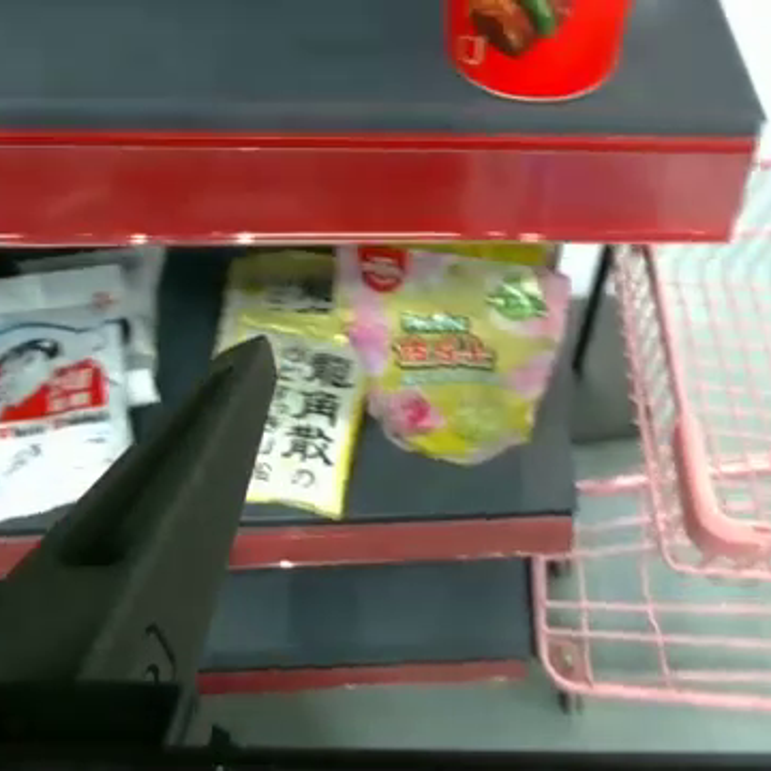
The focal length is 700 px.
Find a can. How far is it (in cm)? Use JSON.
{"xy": [532, 46], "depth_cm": 23.1}
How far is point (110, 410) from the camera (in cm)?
60.4
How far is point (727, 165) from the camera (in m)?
0.258
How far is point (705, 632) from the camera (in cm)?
103.4
